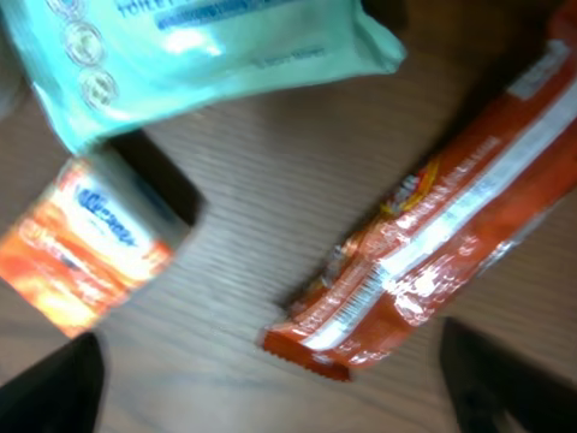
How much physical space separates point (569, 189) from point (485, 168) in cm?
3.1

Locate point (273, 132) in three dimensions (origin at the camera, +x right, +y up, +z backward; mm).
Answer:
(-6, 34, -159)

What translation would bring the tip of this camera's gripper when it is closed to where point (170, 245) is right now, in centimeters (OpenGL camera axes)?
(-4.0, 2.3, -5.8)

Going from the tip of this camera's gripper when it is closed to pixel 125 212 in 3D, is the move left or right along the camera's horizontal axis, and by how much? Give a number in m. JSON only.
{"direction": "left", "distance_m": 0.055}

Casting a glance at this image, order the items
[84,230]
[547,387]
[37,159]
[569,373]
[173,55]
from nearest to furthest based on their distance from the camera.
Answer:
1. [547,387]
2. [173,55]
3. [84,230]
4. [37,159]
5. [569,373]

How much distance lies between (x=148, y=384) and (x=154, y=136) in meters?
0.142

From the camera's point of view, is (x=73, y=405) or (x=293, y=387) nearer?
(x=73, y=405)

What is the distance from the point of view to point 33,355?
0.212 metres

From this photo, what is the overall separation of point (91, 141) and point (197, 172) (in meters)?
0.044

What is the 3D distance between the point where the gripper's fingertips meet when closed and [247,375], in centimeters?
12.7

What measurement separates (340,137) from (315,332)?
0.086 metres

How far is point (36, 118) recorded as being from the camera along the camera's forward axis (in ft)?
0.526

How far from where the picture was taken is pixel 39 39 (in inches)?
4.81

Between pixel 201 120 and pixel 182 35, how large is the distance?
0.044 m

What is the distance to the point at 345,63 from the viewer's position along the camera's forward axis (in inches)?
4.80

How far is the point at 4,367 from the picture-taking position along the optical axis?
0.713 ft

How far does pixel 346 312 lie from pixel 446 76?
0.334 feet

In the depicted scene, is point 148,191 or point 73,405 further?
point 148,191

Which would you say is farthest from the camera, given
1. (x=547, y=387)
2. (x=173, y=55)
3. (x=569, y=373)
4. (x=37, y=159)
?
(x=569, y=373)

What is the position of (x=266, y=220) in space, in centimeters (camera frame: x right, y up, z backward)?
(-1.0, -0.2, -17.4)

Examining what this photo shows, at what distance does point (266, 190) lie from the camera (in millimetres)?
169

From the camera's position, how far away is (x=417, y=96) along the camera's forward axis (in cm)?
15.2

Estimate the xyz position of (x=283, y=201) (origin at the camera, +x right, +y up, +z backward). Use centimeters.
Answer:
(-0.3, 0.7, -17.1)

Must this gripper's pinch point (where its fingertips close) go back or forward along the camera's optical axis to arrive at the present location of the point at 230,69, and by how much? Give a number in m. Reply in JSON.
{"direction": "forward", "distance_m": 0.027}

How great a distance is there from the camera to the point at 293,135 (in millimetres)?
159

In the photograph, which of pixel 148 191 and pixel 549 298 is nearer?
pixel 148 191

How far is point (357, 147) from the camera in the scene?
160mm
